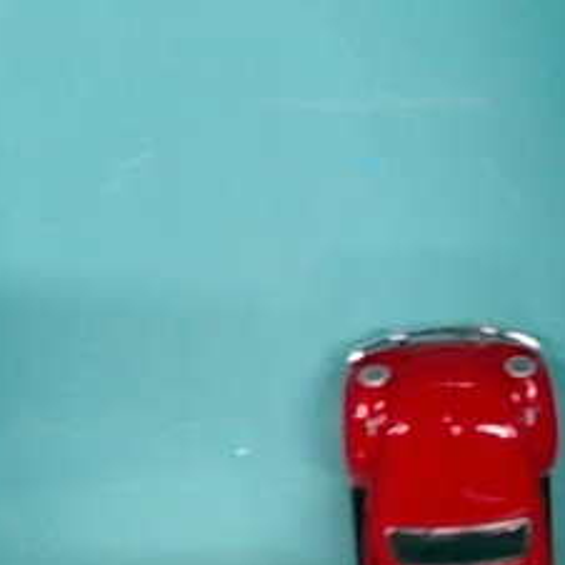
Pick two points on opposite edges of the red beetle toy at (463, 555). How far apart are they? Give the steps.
Physical size: about 3.8 cm
Edges: (358, 558), (551, 554)
Size in the image = sqrt((551 - 358)^2 + (558 - 554)^2) = 193 px
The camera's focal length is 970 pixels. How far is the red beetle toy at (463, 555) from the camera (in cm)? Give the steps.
Distance = focal length * physical size / size in the image = 970 * 3.8 / 193 = 19.1 cm
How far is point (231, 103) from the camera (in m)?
0.21
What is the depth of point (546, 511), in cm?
21.2
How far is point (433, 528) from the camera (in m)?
0.19
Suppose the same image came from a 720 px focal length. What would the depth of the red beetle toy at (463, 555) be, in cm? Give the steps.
Distance = focal length * physical size / size in the image = 720 * 3.8 / 193 = 14.2 cm
